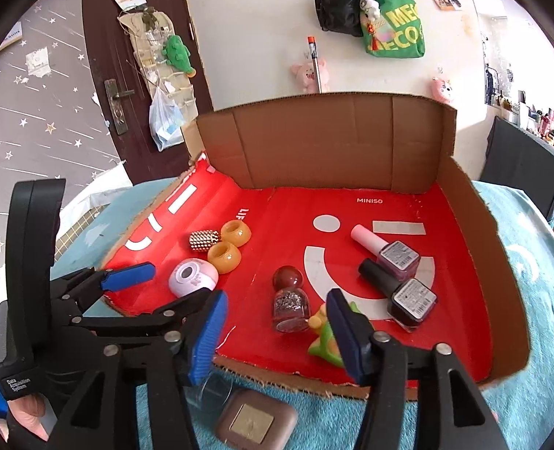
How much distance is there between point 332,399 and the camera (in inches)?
4.62

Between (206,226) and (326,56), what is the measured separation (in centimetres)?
118.1

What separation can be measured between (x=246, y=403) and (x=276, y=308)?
0.076 m

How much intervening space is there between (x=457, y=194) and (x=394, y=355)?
0.213 metres

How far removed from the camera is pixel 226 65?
1.107m

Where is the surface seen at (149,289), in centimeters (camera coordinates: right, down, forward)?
(-14.0, 6.9, 21.0)

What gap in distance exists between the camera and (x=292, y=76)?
1073 mm

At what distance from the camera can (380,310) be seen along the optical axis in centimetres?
16.3

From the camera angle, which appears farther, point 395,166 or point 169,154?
point 169,154

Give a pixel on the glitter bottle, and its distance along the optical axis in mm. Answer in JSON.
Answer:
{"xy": [290, 304], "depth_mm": 157}

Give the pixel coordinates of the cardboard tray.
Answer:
[468,209]

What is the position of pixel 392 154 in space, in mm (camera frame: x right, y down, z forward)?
(149, -94, 252)

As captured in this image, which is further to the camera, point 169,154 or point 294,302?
point 169,154

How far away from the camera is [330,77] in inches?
40.17

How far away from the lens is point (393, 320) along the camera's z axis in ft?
0.501

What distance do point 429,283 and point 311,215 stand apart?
161mm

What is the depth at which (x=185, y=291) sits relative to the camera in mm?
191

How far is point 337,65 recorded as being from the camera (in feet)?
3.152

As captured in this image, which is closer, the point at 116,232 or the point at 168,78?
the point at 116,232
